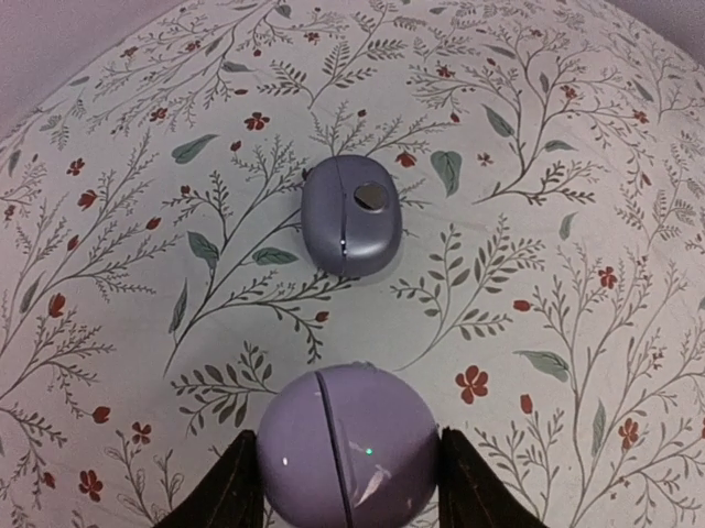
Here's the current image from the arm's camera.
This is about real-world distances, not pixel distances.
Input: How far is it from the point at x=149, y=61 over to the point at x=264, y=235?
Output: Roughly 226 millimeters.
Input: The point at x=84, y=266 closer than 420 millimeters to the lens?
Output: Yes
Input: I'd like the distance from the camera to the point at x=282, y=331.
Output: Maybe 171 millimeters.
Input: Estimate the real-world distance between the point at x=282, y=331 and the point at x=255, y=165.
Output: Approximately 101 millimeters.
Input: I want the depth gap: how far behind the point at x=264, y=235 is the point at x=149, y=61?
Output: Approximately 78 millimeters.
